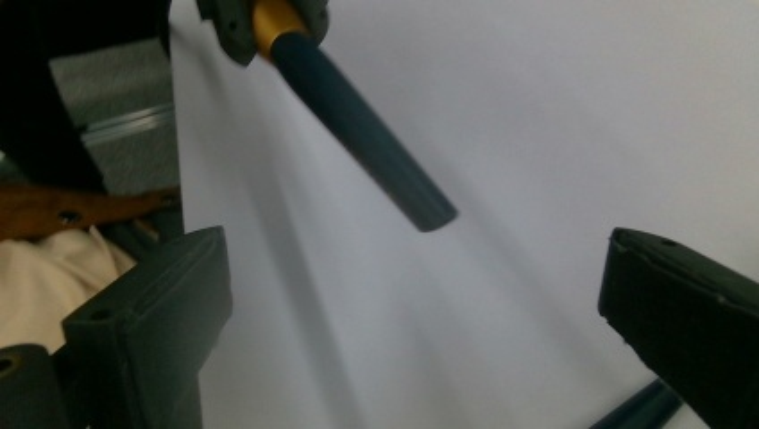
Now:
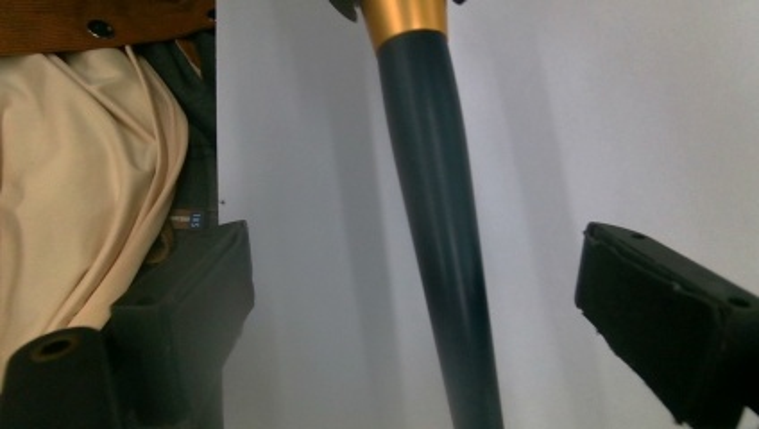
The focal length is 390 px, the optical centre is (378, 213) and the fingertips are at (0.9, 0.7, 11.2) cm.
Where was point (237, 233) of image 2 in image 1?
[212, 239]
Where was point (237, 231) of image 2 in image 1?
[212, 237]
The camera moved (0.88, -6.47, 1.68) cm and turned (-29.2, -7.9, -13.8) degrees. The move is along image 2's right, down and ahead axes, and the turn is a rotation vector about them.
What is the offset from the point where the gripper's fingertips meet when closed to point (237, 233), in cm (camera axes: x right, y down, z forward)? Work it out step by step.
Same point in image 1: (212, 239)
Lens distortion: small
With the camera's turn undone = (212, 239) rotated by (29.2, 7.9, 13.8) degrees = (280, -6)
Shift in y = -6 - 233 = -239 px
Pixels from centre = -6 - 213 = -219 px
Depth = (focal length * move down - pixels from centre * move ahead) / shift = (390 * (-6.47) - (-219) * 1.68) / (-239) = (-2523.3 - (-367.92)) / (-239) = -2155.38 / (-239) = 9.0 cm
Right of the camera = (x - centre x) * depth / focal length = (237 - 378) * 9.0 / 390 = -3.3 cm
Down from the camera = (y - centre y) * depth / focal length = (233 - 213) * 9.0 / 390 = 0.5 cm
Offset = (right, down, depth) - fingertips = (-3.3, 0.5, 9.0) - (0.9, 0.7, 11.2) = (-4.2, -0.2, -2.2) cm
Would the fingertips close on that exact spot? maybe
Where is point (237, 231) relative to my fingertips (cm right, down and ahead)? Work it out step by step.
Same point in image 1: (212, 237)
Lens distortion: small
With the camera's turn undone = (212, 237) rotated by (29.2, 7.9, 13.8) degrees = (280, -8)
Shift in y = -8 - 231 = -239 px
Pixels from centre = -8 - 213 = -221 px
Depth = (focal length * move down - pixels from centre * move ahead) / shift = (390 * (-6.47) - (-221) * 1.68) / (-239) = (-2523.3 - (-371.28)) / (-239) = -2152.02 / (-239) = 9.0 cm
Right of the camera = (x - centre x) * depth / focal length = (237 - 378) * 9.0 / 390 = -3.3 cm
Down from the camera = (y - centre y) * depth / focal length = (231 - 213) * 9.0 / 390 = 0.4 cm
Offset = (right, down, depth) - fingertips = (-3.3, 0.4, 9.0) - (0.9, 0.7, 11.2) = (-4.2, -0.3, -2.2) cm
Would the fingertips close on that exact spot? maybe
